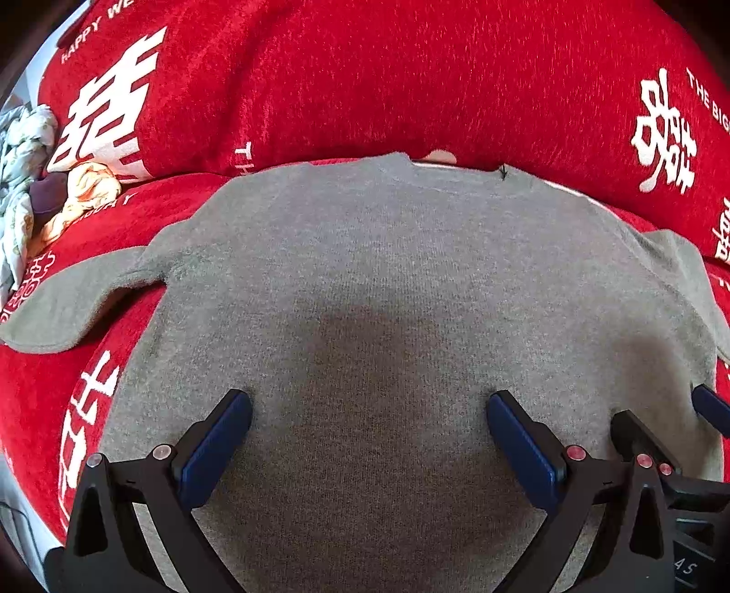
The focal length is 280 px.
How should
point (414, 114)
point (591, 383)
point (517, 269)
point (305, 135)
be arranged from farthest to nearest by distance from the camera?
point (305, 135), point (414, 114), point (517, 269), point (591, 383)

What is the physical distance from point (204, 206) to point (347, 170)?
5.53 inches

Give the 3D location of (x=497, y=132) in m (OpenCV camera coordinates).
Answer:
(0.139, -0.191, 0.235)

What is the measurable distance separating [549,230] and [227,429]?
0.805 feet

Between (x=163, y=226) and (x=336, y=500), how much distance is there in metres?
0.329

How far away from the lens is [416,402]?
107 millimetres

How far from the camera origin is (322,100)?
0.777 ft

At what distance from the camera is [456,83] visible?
0.663 ft

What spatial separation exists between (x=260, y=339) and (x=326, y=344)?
32mm

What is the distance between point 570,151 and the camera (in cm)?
22.3

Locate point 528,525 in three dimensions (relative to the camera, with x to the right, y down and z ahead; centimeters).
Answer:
(6.2, 8.2, 7.1)

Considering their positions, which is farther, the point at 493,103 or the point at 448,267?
the point at 493,103

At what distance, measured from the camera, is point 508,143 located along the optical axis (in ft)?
0.798

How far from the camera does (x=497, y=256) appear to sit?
16.4 centimetres

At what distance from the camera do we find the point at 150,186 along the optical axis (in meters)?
0.305

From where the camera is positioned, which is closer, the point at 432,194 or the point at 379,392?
the point at 379,392

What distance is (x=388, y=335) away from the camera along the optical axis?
128mm

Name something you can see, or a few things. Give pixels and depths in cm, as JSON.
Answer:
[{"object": "small grey knit sweater", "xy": [388, 273], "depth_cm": 15.4}]
